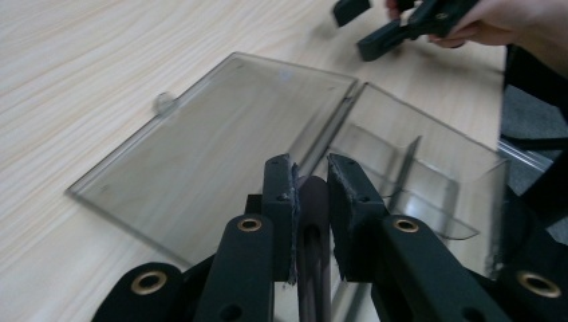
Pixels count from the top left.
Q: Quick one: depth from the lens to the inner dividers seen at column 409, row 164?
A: 25.2cm
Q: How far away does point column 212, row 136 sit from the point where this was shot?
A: 22.8cm
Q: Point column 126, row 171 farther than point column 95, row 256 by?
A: 3.1cm
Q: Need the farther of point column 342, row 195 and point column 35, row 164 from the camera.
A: point column 35, row 164
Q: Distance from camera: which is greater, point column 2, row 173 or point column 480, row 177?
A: point column 480, row 177
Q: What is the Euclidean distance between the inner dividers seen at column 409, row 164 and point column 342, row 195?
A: 19.1cm
